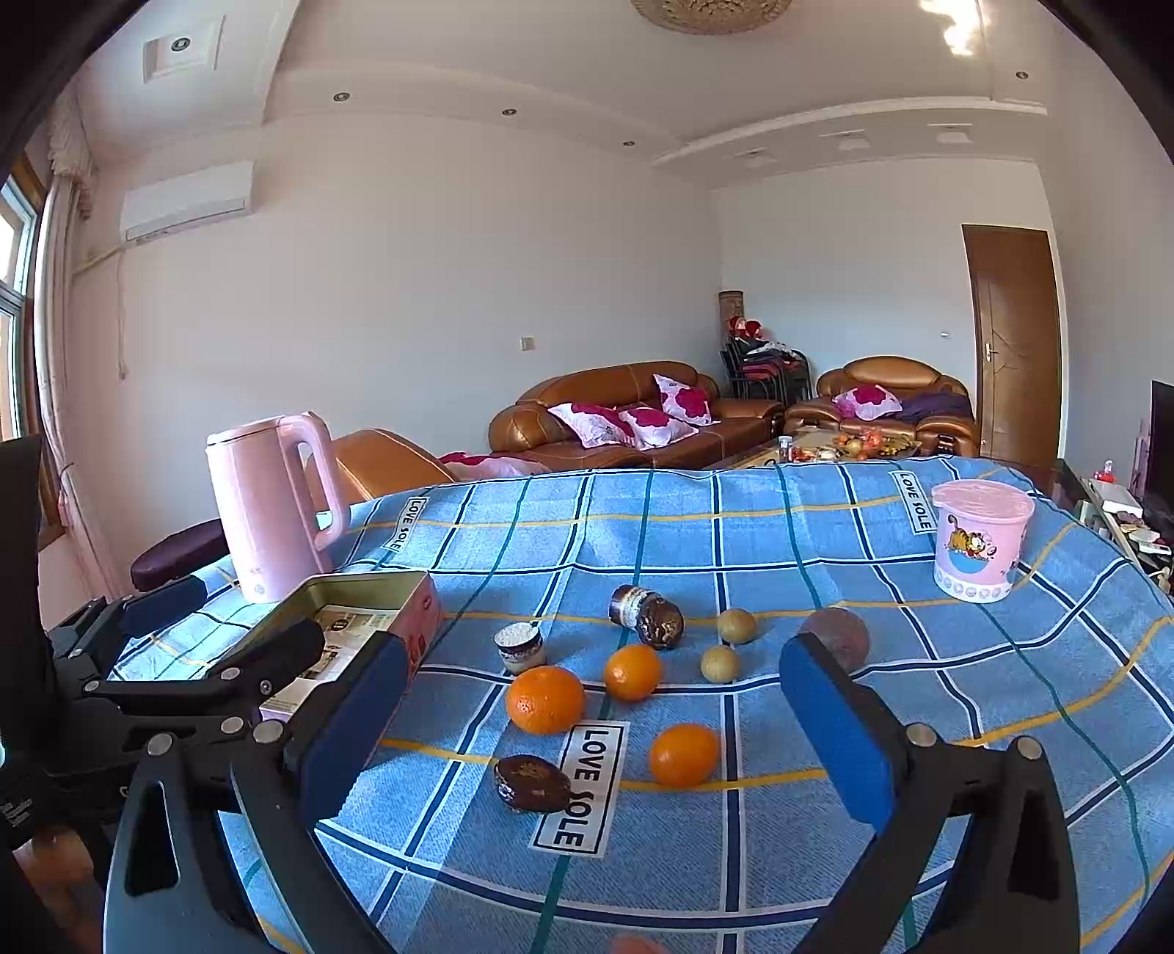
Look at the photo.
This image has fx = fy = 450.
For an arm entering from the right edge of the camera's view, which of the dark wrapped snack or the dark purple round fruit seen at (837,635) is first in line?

The dark purple round fruit.

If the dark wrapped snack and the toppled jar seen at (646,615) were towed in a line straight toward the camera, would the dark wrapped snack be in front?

Yes.

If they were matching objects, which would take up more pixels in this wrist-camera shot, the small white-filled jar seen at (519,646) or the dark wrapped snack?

The dark wrapped snack.

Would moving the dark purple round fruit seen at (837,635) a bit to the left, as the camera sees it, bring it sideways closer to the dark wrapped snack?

Yes.

